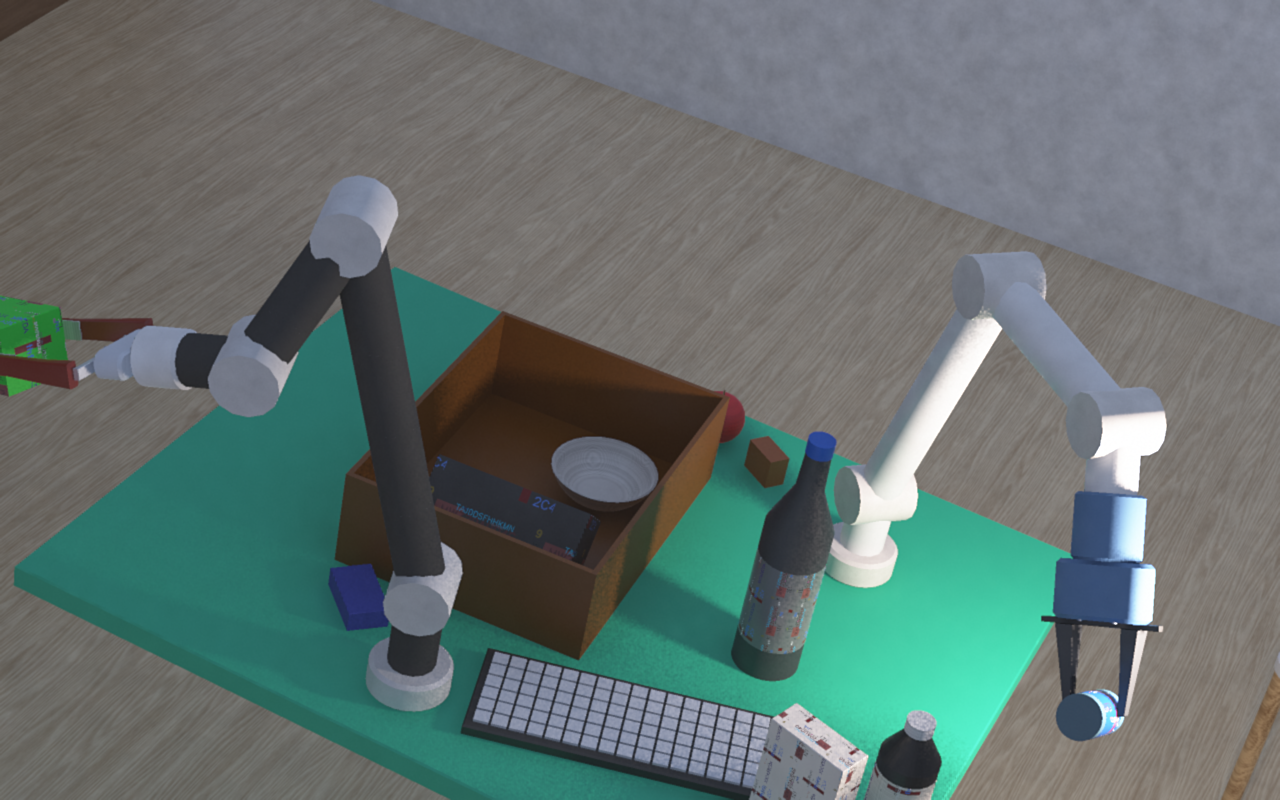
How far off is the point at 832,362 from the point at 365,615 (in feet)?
8.094

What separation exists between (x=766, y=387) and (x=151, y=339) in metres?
2.645

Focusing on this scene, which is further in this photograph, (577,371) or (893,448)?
(577,371)

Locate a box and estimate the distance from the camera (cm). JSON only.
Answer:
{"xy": [512, 510], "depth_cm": 277.3}

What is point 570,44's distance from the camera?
581.5 centimetres

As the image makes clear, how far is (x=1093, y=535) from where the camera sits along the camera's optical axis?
7.994 feet

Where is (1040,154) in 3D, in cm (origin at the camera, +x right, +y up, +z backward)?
(88.1, 54.0, -547.7)

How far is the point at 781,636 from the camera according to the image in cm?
268.4

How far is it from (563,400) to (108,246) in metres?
2.120

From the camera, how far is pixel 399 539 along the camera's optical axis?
2.478 m

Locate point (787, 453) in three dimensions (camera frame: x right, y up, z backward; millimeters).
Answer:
(183, -66, -3082)

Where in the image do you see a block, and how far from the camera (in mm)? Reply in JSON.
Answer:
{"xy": [766, 462], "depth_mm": 3000}

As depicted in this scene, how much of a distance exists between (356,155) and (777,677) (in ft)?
9.421

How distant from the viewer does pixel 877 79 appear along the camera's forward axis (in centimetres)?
554.6

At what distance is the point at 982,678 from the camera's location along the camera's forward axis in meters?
2.788

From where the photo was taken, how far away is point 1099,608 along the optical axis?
2.434 metres

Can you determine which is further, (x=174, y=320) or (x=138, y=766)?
(x=174, y=320)

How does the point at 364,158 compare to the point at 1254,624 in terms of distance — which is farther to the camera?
the point at 364,158

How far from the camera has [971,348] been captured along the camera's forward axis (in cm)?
261.3
